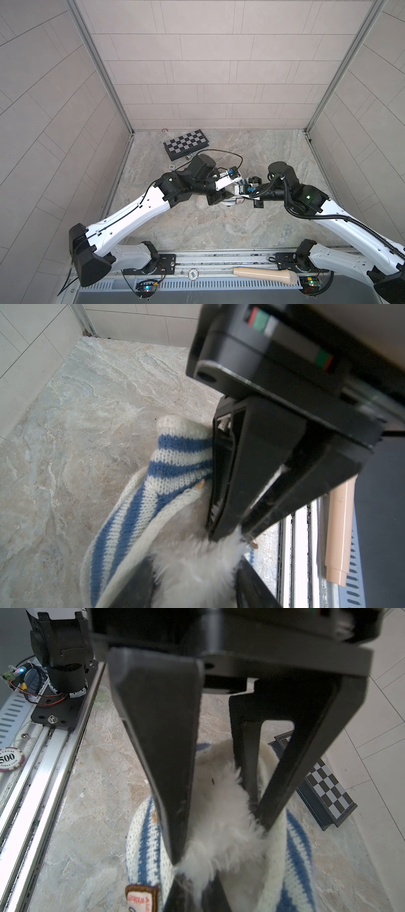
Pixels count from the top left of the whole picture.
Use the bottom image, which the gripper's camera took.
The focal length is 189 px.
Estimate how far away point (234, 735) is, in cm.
11.3
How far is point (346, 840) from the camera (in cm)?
48.5
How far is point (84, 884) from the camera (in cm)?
26.7
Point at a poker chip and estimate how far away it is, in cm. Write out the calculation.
Position in the image: (6, 759)
Edges: (3, 748), (11, 770)
Apparent size = √((11 − 3)² + (770 − 748)²) = 23 px
True size ≈ 3.9 cm
Distance = focal length × true size / apparent size = 189 × 3.9 / 23 = 32.0 cm
